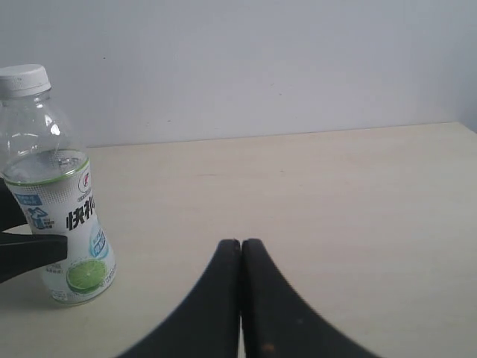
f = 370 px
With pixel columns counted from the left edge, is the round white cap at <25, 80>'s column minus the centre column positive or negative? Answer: negative
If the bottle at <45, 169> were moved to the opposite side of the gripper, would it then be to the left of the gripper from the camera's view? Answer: no
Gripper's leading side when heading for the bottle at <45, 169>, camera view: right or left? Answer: left
